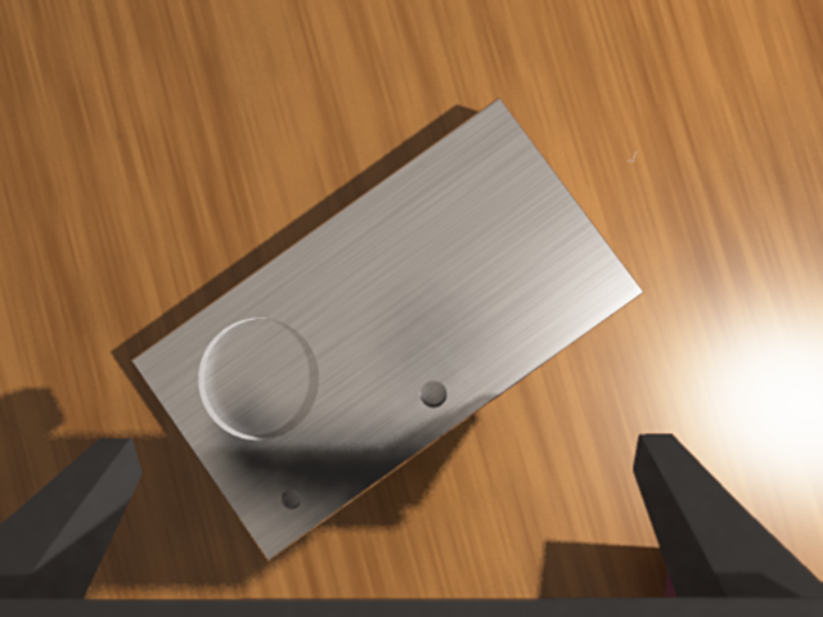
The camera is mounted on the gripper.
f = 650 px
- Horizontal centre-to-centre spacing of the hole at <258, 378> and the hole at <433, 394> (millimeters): 47
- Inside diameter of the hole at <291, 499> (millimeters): 5
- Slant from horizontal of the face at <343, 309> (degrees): 0
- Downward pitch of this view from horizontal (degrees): 87
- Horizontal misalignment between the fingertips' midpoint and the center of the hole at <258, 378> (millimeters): 39
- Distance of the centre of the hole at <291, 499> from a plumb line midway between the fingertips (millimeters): 33
